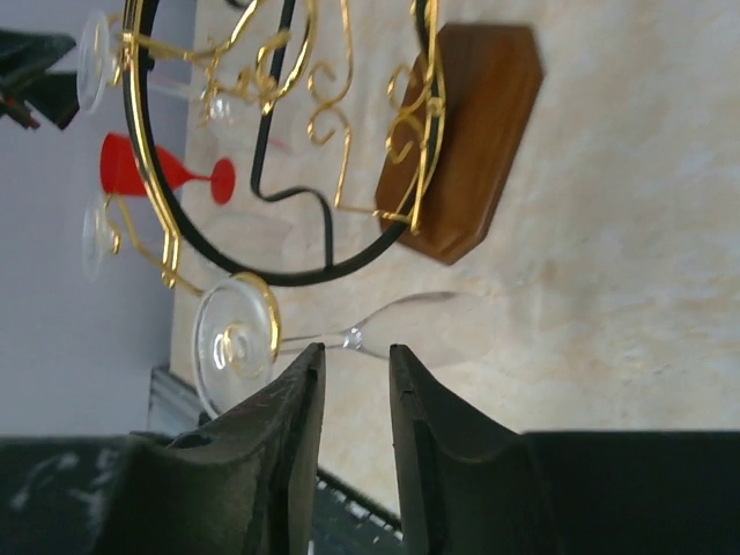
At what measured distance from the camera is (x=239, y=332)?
8.37 inches

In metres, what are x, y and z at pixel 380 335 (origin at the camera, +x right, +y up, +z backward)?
(0.012, -0.059, -0.494)

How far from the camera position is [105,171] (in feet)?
2.051

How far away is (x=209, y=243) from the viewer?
29.1cm

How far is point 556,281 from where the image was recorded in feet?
1.208

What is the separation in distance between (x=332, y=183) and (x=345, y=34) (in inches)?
6.83

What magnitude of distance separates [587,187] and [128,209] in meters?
0.765

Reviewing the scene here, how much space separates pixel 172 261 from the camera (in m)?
0.281

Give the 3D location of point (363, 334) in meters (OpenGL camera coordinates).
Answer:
(-0.007, -0.060, -0.510)

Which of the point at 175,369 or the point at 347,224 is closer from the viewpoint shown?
the point at 347,224

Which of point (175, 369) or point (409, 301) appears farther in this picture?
point (175, 369)

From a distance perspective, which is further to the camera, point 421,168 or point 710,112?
point 421,168

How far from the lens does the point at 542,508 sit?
34 millimetres

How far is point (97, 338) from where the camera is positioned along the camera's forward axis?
0.810 m

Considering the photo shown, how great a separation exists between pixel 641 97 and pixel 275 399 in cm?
35.8

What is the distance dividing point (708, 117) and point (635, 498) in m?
0.364

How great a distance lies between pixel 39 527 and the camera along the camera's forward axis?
29 millimetres
